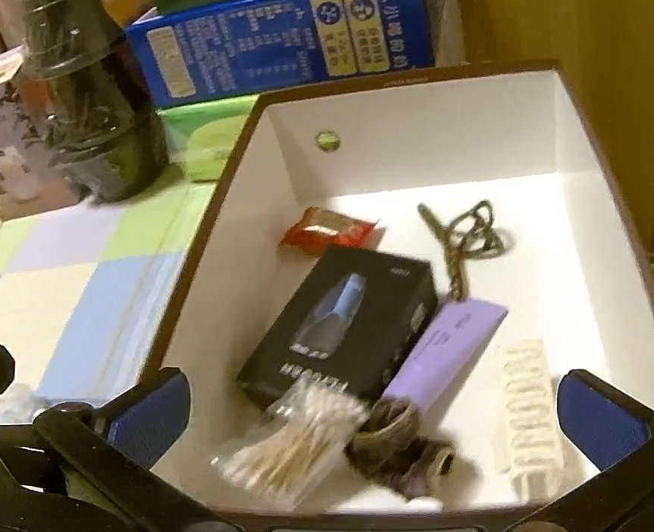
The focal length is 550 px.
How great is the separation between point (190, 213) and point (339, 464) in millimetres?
327

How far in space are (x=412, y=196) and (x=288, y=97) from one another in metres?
0.14

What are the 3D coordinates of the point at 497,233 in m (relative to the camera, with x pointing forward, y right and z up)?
(0.434, 0.135, 0.025)

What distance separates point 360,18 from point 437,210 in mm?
174

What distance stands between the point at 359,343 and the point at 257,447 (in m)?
0.09

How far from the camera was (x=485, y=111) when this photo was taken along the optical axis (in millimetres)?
429

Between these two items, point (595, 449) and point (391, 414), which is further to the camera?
point (391, 414)

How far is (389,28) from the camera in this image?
429 millimetres

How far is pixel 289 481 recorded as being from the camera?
0.915 feet

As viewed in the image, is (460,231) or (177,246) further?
(177,246)

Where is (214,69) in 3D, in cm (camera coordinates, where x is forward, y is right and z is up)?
(49.3, -10.7, 18.0)

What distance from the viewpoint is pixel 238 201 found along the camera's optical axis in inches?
15.18

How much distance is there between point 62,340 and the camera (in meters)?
0.47

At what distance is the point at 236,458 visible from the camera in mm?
291

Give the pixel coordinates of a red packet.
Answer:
[331, 233]

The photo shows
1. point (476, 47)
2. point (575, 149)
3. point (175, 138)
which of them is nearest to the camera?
point (575, 149)

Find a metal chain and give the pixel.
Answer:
(463, 237)

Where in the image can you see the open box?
(572, 169)

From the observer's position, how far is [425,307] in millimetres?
369

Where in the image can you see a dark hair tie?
(403, 441)

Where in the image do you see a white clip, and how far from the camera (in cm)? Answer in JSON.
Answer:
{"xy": [530, 429], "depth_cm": 26.7}

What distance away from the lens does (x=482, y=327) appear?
0.36m

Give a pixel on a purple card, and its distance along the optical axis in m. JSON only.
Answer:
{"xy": [455, 343], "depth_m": 0.351}
